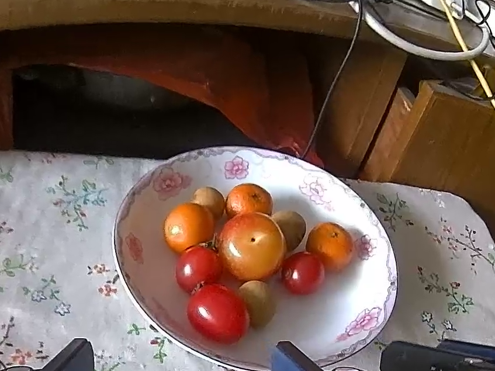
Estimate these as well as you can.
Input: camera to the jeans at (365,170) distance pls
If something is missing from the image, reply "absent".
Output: absent
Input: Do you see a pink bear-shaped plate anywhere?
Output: nope
